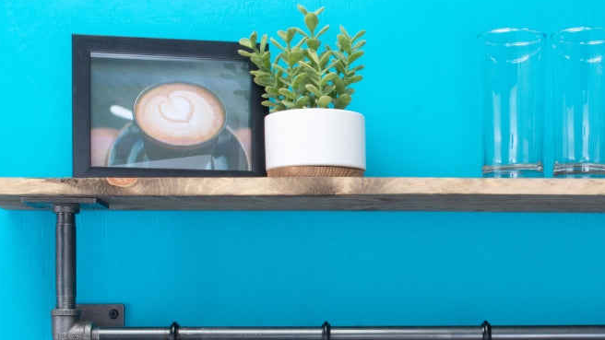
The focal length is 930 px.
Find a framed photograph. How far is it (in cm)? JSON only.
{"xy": [163, 110], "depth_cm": 94.5}
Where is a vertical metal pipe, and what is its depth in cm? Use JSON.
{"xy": [65, 256], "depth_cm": 94.8}
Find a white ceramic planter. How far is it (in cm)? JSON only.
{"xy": [314, 143], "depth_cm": 89.1}
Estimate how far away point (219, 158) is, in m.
0.949
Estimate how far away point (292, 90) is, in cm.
91.6
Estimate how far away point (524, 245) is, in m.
1.042
